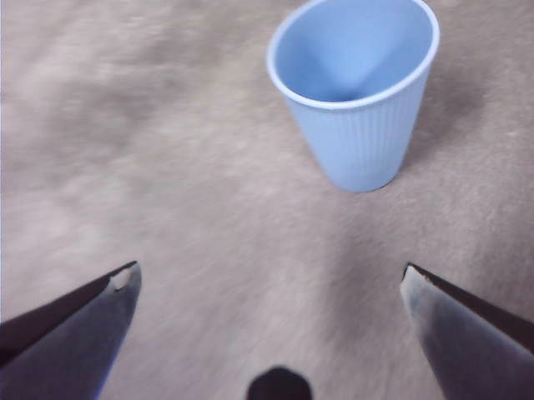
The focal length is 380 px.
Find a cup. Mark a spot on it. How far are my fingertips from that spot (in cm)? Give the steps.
Where the fingertips would meet: at (273, 271), depth ~ 13.4 cm
Cup: at (358, 109), depth ~ 17.2 cm
Ahead = object depth - fingertip depth = 17.2 - 13.4 = 3.8 cm
Right of the fingertips ~ 3.9 cm
Down from the fingertips ~ -6.7 cm
Straight-line distance = sqrt(ahead**2 + right**2 + down**2) = sqrt(3.8**2 + 3.9**2 + (-6.7)**2) = 8.6 cm
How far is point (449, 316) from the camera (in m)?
0.10
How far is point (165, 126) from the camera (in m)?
0.34
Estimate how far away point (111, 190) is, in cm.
32.6
